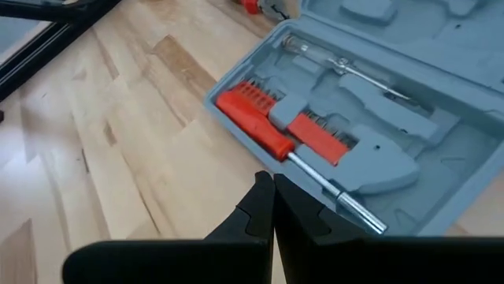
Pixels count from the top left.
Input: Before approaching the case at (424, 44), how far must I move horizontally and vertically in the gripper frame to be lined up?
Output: To center the case at (424, 44) on the tool axis, the gripper moves 13.0 cm to the right and 5.8 cm up.
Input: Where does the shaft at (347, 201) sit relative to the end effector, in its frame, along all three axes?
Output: Go 5.4 cm to the right, 4.2 cm down and 5.1 cm forward.
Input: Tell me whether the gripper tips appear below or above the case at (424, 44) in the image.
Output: In the image, the gripper tips are below the case at (424, 44).
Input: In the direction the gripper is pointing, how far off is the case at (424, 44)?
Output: It's 12.5 cm.
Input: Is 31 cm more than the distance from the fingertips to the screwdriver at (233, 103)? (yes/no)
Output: Yes.
